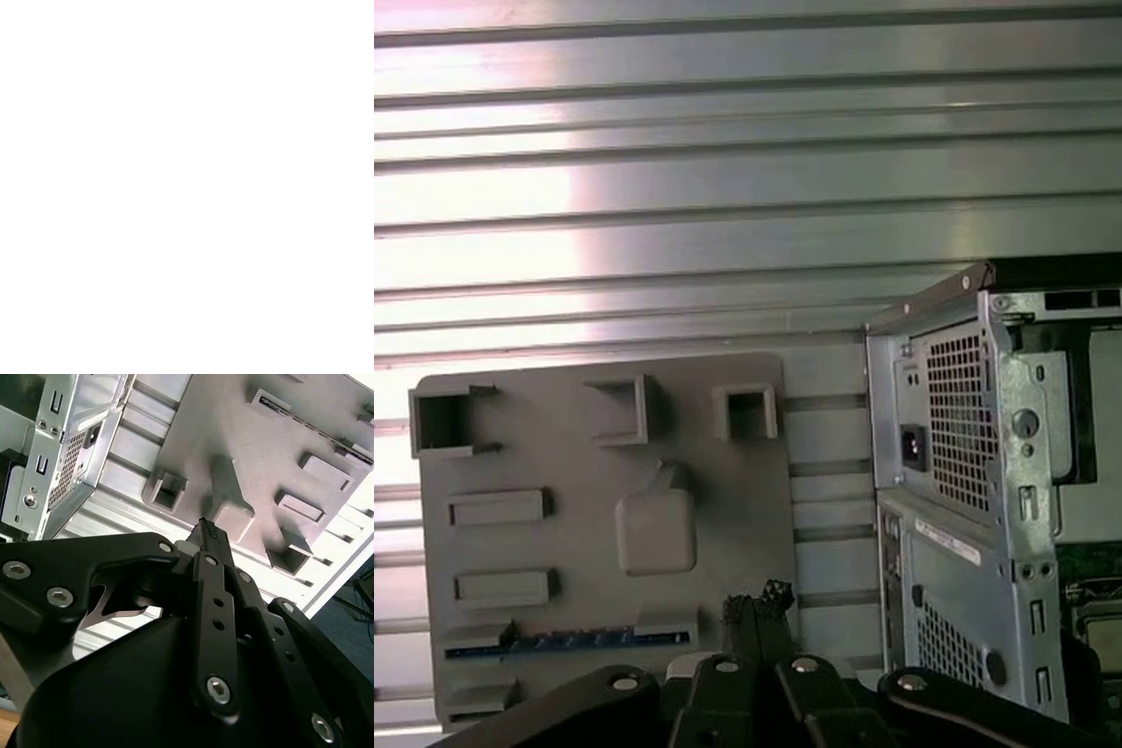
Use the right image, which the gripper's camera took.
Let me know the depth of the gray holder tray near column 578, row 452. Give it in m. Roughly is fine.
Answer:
Around 0.36 m.
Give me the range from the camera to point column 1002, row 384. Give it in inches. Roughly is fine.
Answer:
Approximately 8 in.
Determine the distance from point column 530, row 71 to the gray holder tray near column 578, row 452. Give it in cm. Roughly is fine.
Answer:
About 24 cm, straight-line.
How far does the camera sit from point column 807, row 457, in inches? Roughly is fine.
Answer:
It's roughly 15 in from the lens.
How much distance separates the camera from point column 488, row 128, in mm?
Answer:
Point column 488, row 128 sits about 374 mm away.
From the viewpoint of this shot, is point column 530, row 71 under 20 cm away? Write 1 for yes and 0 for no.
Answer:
0
